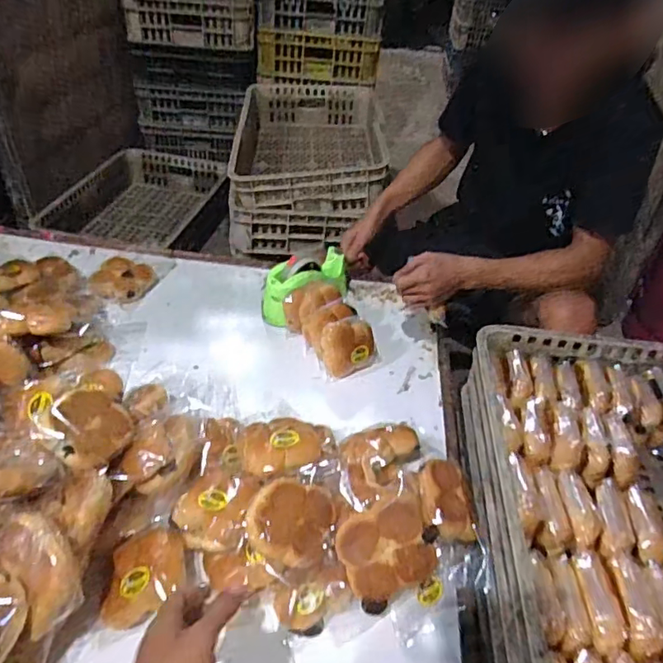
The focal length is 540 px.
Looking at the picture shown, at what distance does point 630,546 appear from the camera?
0.638 meters

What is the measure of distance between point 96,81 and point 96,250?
67.5 cm

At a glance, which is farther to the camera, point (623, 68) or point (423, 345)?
point (423, 345)

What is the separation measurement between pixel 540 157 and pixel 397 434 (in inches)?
22.08

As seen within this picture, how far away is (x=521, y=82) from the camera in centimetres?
93.4

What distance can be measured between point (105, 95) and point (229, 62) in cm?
39.2

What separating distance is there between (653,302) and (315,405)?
38.81 inches

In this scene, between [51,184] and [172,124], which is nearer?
[51,184]

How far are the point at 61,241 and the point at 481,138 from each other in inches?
36.60

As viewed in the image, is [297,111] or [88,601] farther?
[297,111]

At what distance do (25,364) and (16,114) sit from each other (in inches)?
34.18

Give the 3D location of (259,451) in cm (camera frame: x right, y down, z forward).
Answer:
(-9.9, 16.5, 74.3)

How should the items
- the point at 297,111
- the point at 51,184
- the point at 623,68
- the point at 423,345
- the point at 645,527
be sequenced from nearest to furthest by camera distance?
the point at 645,527
the point at 623,68
the point at 423,345
the point at 51,184
the point at 297,111

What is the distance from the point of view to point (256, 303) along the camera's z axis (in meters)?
1.157

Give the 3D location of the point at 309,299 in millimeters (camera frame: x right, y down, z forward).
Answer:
(-41, -59, 1013)

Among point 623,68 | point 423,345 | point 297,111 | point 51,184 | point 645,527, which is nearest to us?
point 645,527

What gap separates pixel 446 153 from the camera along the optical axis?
3.746ft

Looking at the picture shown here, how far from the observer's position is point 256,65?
169.8 centimetres

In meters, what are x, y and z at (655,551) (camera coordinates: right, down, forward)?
(0.381, 0.258, 0.636)

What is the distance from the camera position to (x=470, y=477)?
806 millimetres

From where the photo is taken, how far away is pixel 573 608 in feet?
1.922

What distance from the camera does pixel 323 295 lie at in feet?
3.376

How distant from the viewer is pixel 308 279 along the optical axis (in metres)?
1.041
